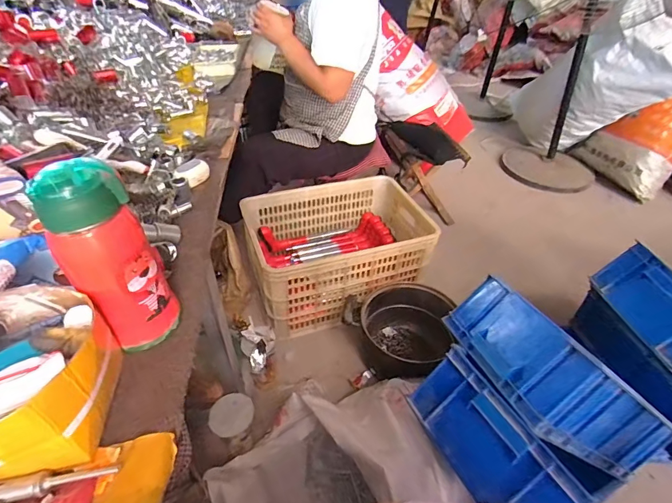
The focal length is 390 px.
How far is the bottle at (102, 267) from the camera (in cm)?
39.2
